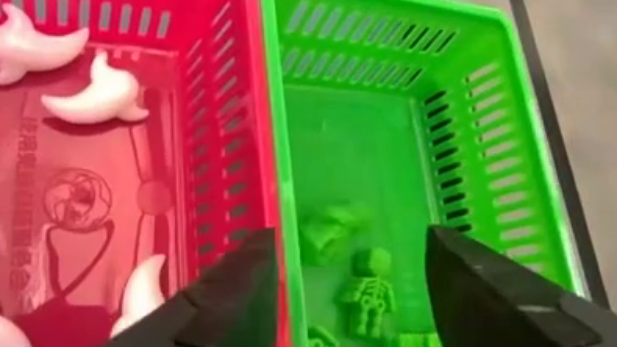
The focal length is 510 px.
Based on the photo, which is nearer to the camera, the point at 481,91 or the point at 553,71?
the point at 481,91

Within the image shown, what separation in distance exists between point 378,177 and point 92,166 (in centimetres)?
11.6

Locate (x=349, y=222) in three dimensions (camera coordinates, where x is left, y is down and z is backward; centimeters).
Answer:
(-1.6, 2.0, -20.5)

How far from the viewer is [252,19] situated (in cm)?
15.5

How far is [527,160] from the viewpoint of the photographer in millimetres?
196

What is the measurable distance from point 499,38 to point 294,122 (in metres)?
0.091

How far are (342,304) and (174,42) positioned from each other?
0.393 feet

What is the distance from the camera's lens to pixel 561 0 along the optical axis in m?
1.690

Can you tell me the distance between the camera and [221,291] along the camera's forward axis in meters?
0.075

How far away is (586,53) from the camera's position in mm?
1649

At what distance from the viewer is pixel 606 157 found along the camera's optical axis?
152.3 centimetres

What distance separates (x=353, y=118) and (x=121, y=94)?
3.92 inches

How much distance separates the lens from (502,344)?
73mm

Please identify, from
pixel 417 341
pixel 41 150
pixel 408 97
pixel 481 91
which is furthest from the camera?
pixel 408 97

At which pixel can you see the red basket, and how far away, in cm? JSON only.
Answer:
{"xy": [35, 158], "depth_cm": 16.6}

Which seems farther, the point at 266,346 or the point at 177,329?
the point at 266,346

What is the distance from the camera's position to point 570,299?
0.072 m

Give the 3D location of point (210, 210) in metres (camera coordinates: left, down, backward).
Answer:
(0.033, 0.012, -0.168)
